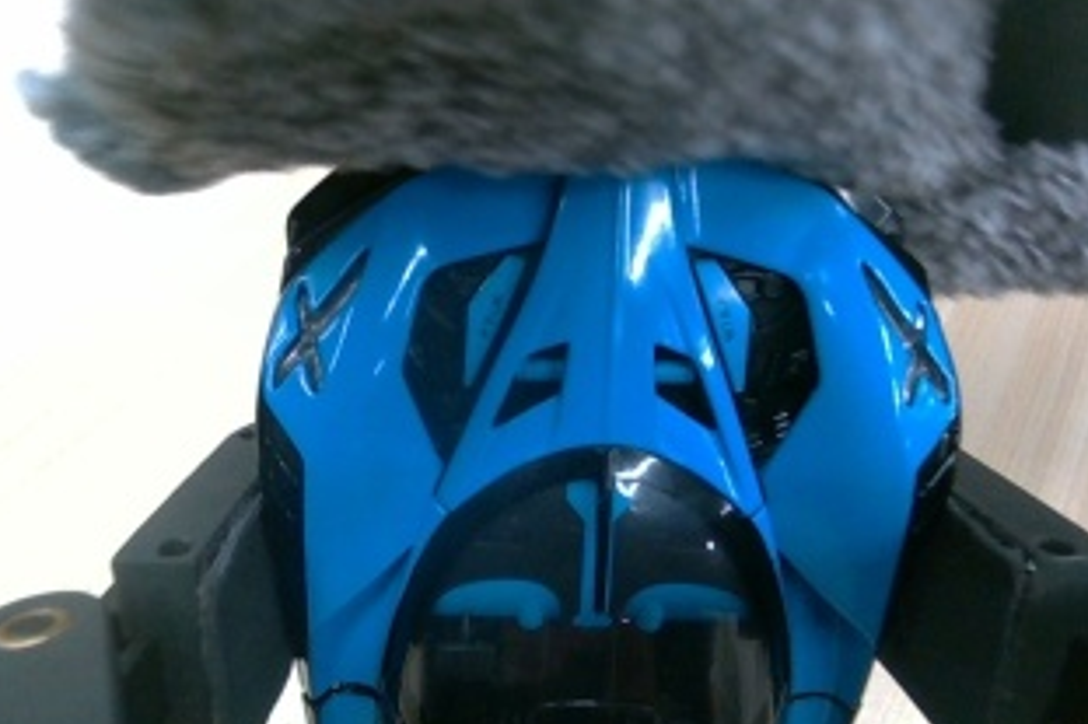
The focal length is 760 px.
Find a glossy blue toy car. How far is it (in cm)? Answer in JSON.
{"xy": [610, 386], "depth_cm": 6.4}
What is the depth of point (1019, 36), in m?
0.06
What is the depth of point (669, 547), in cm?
6.6
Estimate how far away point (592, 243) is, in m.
0.06
